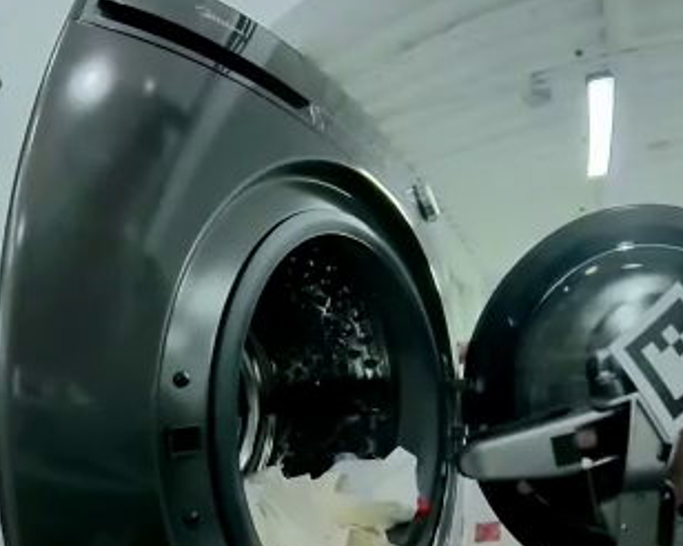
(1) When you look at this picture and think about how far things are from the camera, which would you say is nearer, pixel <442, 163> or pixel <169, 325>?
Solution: Pixel <169, 325>.
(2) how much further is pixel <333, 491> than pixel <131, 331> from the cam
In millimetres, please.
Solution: 121 millimeters.
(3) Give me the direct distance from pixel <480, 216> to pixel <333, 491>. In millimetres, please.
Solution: 4590 millimeters.
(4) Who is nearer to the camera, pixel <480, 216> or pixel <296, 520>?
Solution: Pixel <296, 520>.
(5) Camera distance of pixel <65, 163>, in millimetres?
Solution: 124 millimeters.
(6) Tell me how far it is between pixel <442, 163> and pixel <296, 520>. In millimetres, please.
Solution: 3645 millimeters.
